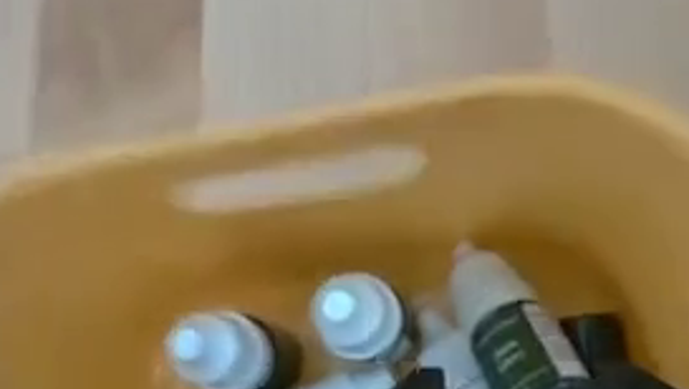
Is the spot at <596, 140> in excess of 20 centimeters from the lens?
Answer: no
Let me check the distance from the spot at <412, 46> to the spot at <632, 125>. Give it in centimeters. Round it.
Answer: 9 centimeters
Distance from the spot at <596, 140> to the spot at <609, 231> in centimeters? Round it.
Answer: 3 centimeters
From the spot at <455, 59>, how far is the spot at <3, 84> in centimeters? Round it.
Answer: 12 centimeters
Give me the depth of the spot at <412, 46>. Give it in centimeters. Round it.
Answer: 21 centimeters
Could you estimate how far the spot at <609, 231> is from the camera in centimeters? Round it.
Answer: 16 centimeters
